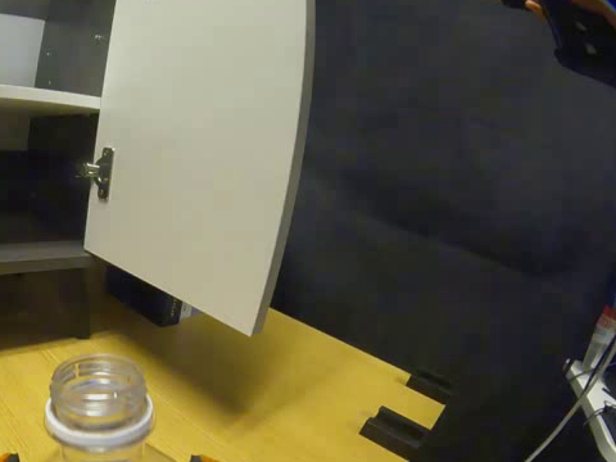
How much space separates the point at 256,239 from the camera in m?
0.291

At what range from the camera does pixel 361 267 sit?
1.315 meters

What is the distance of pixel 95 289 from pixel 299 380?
35.8cm

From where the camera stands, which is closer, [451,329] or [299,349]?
[299,349]

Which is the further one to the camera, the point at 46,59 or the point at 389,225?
the point at 389,225

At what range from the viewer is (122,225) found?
0.361m

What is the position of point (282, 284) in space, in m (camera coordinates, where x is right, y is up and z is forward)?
(-0.071, -0.170, 1.175)

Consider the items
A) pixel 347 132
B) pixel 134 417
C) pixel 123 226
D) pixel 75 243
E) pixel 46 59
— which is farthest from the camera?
pixel 347 132

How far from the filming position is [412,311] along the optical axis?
4.425ft

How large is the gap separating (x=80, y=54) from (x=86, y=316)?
0.404 m

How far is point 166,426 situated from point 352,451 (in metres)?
0.209

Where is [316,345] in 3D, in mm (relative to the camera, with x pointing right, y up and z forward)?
(21, -199, 634)

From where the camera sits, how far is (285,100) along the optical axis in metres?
0.281

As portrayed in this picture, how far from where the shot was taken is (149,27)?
34.8cm

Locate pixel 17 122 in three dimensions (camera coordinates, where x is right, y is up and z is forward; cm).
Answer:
(-40.4, 20.6, 48.2)

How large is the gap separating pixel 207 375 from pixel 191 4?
451 mm

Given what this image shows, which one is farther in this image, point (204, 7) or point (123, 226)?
point (123, 226)

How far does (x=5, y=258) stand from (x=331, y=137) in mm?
992

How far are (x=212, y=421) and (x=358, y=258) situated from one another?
3.207ft

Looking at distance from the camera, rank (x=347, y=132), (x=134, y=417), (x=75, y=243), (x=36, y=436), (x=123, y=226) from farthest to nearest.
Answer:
(x=347, y=132), (x=75, y=243), (x=123, y=226), (x=36, y=436), (x=134, y=417)

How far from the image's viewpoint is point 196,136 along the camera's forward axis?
320 mm

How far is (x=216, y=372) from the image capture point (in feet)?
1.503

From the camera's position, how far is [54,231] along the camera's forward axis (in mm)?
436
